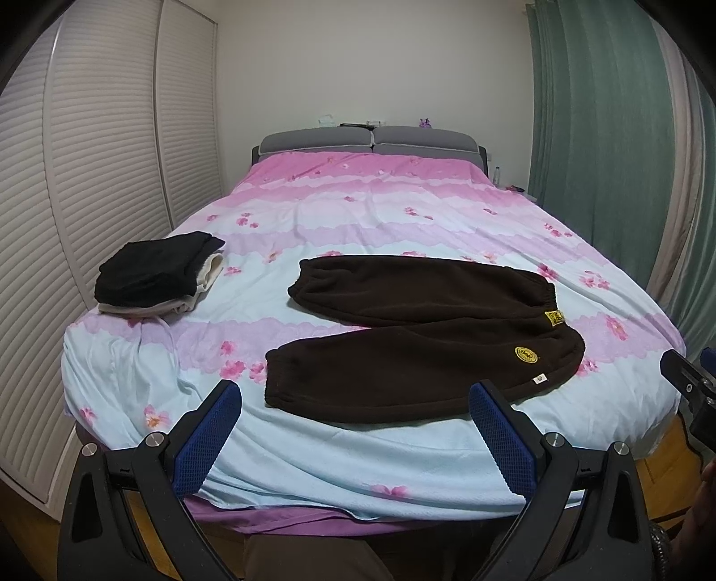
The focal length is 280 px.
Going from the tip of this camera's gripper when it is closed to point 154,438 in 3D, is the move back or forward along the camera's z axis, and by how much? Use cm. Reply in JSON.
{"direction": "back", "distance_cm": 6.6}

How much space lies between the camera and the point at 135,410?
0.310 meters

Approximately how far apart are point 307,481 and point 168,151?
2015 millimetres

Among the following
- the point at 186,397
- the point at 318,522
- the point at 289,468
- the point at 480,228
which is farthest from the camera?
the point at 480,228

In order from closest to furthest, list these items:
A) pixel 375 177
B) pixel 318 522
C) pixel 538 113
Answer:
pixel 318 522
pixel 375 177
pixel 538 113

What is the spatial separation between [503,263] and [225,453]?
2.336 ft

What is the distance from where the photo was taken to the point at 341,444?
29.2 centimetres

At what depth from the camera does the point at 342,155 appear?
1.611 m

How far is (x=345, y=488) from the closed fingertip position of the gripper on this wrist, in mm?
208

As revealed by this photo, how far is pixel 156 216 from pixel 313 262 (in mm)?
1492

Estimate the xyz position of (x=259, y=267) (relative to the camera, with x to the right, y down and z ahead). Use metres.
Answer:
(-0.232, -0.087, 0.643)

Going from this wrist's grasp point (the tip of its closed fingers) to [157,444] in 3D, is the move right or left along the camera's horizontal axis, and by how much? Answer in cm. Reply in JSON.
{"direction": "left", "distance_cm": 6.3}

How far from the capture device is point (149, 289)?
1.467 ft

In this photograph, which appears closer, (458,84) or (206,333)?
(206,333)

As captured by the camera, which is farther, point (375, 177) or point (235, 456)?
point (375, 177)

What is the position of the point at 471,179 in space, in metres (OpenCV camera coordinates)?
(0.678, -0.718, 1.381)

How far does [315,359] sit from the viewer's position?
38.2cm

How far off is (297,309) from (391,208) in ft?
1.809

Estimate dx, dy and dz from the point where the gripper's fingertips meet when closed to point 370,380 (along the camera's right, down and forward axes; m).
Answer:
(0.023, 0.071, 0.236)

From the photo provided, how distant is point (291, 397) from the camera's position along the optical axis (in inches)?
12.88

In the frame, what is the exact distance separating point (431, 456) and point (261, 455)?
0.650ft

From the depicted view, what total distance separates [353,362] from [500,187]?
262.1 cm

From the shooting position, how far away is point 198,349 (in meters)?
0.423

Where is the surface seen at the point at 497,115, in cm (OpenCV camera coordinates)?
(129.4, -170.5, 181.2)

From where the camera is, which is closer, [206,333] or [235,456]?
[235,456]

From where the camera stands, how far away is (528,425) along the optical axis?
7.3cm

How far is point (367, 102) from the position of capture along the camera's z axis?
187.8 cm
